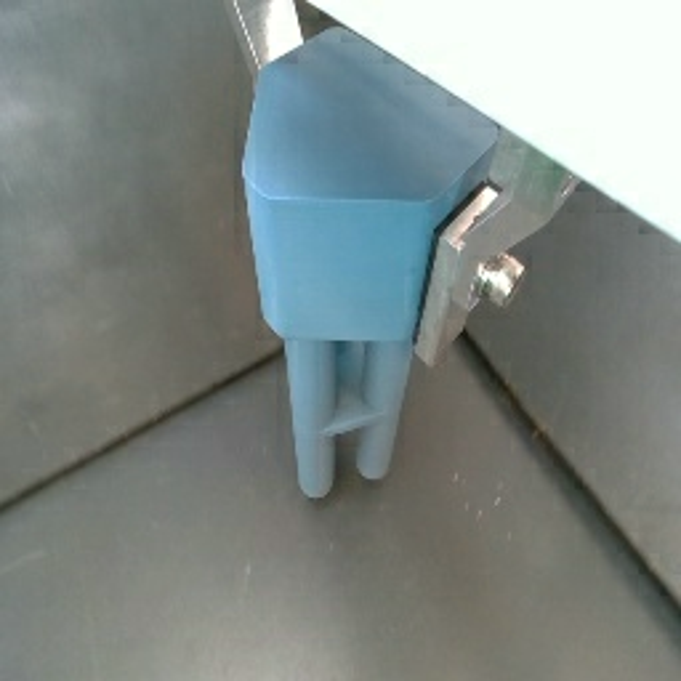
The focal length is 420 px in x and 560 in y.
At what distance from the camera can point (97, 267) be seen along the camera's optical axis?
0.23 m

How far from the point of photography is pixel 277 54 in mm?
144

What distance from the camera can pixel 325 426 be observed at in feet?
0.63

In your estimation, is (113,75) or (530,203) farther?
(113,75)

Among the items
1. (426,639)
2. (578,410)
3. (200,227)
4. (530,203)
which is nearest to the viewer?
(530,203)

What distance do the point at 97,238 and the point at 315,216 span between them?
17.3 centimetres

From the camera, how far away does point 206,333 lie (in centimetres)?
25.9

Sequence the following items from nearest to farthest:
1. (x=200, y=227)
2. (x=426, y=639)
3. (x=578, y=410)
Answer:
(x=426, y=639), (x=578, y=410), (x=200, y=227)

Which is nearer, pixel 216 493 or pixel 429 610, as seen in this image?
pixel 429 610

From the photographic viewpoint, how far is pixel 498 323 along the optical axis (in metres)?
0.26

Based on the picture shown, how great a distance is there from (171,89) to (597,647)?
1.030 feet

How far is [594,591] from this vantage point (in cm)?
20.8

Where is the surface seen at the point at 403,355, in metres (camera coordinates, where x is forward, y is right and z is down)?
(0.177, 0.030, 0.004)

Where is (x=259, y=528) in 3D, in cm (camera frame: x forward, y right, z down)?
(22.7, -4.0, 7.6)

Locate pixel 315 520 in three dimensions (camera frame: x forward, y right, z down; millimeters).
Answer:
(229, -9, 73)

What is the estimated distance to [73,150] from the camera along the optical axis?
227mm

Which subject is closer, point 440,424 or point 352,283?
point 352,283

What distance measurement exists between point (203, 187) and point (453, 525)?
206mm

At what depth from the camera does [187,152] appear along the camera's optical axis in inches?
9.72

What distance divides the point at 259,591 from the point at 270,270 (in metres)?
0.14

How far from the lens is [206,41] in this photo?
0.807ft

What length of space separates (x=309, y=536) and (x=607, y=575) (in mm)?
154

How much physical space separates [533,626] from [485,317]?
135 mm
